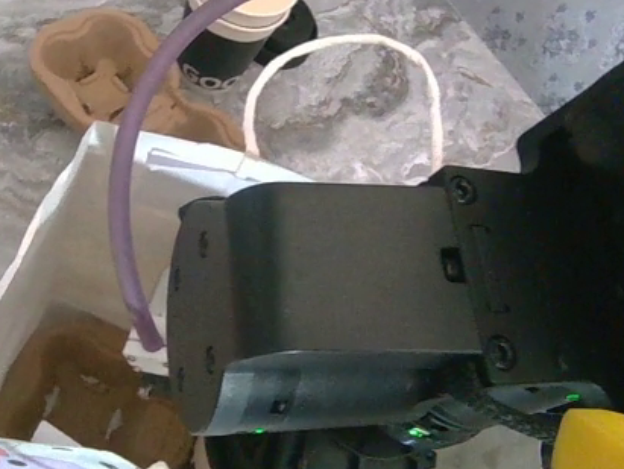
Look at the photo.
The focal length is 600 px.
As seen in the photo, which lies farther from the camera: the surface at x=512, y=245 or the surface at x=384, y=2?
the surface at x=384, y=2

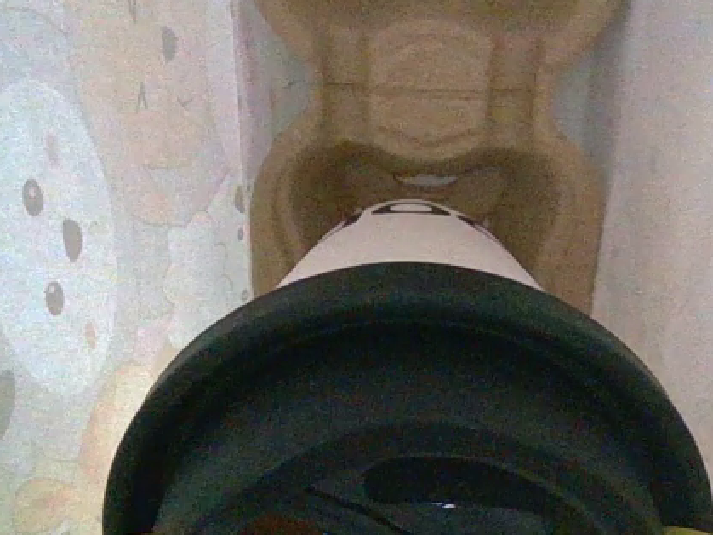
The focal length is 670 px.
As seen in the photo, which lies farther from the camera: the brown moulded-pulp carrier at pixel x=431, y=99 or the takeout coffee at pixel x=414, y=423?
the brown moulded-pulp carrier

